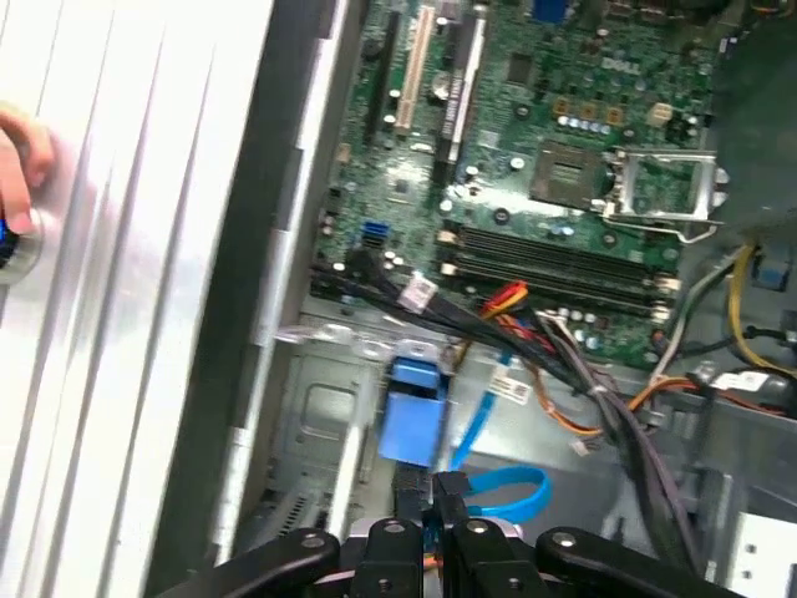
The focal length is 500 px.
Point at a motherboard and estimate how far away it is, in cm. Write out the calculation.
Location: (502, 115)
Edges: (346, 116), (705, 199)
Apparent size = √((705 − 346)² + (199 − 116)²) = 368 px
Real size ≈ 24.2 cm
Depth = focal length × real size / apparent size = 500 × 24.2 / 368 = 32.9 cm
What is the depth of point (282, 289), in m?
0.188
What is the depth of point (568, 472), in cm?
34.7
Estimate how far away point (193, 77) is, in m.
0.360
